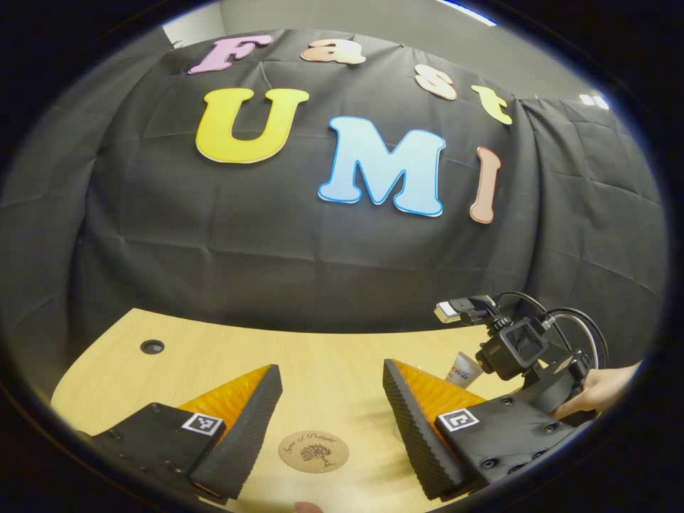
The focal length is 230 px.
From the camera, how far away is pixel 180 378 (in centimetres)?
29.7

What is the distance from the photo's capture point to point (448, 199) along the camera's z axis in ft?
2.381

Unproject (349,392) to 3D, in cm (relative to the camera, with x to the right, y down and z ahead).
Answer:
(2.0, 31.4, 38.6)

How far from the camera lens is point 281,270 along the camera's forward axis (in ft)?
2.192

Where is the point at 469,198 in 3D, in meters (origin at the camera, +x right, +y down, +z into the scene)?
(0.480, -0.249, 0.737)

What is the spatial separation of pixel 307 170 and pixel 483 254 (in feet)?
2.445

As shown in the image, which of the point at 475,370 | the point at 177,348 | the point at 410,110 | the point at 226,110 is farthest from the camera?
the point at 410,110

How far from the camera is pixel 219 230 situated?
0.607 meters

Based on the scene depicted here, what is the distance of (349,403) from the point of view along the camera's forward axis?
1.160ft

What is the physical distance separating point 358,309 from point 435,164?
63.6cm

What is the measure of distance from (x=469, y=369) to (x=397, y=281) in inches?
19.94

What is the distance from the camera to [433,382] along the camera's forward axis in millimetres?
103

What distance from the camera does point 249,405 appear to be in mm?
82

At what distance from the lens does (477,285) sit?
82.1 cm

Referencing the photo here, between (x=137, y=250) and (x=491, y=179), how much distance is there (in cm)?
135.0

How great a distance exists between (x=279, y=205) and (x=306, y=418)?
60.6 cm

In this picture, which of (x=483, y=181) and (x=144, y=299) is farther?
(x=483, y=181)

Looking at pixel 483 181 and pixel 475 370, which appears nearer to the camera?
pixel 475 370

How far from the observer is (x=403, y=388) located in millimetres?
99

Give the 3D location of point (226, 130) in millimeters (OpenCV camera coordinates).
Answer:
(-352, -455, 540)

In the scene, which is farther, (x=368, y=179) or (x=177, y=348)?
(x=368, y=179)

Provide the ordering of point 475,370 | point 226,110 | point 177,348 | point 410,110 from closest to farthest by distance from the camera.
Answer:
1. point 475,370
2. point 177,348
3. point 226,110
4. point 410,110

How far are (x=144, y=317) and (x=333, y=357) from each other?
55.3 centimetres
